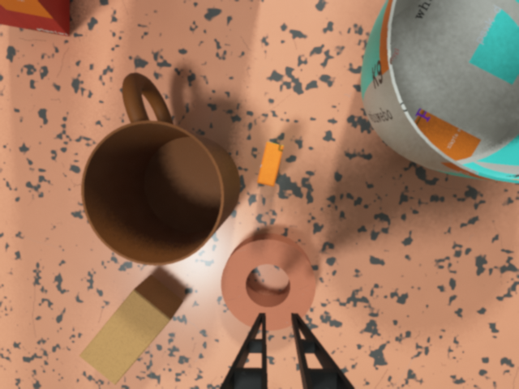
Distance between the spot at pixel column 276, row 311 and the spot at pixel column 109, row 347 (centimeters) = 12.3
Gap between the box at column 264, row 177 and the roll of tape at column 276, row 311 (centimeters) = 4.0
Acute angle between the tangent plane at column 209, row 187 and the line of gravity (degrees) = 90
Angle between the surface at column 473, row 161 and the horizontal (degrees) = 75
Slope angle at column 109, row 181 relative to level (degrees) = 90
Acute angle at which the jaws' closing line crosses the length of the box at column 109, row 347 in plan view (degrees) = 50
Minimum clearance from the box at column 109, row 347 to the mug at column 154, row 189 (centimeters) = 4.1
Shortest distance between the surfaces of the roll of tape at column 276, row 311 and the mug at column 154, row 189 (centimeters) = 2.1
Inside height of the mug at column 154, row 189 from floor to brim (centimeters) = 6.9
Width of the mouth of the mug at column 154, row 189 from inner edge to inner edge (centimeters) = 7.3
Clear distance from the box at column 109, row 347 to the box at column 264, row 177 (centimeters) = 11.5
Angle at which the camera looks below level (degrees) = 83
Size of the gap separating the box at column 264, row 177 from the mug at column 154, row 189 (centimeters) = 1.6
